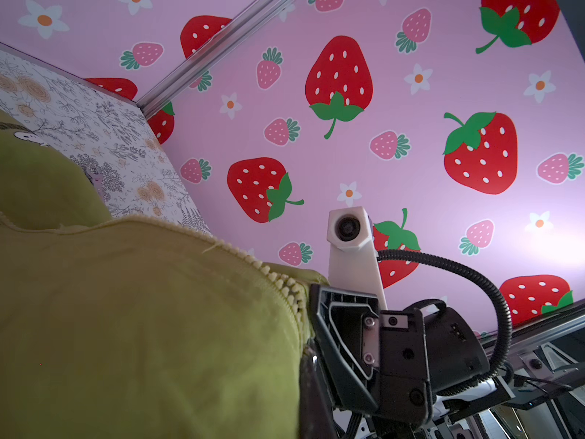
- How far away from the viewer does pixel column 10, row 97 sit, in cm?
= 36.4
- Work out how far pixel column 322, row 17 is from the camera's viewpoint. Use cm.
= 63.1
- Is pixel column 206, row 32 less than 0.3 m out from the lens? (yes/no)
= no
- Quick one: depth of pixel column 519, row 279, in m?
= 0.624
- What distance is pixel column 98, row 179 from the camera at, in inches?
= 16.8
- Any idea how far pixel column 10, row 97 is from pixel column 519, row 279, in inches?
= 42.4
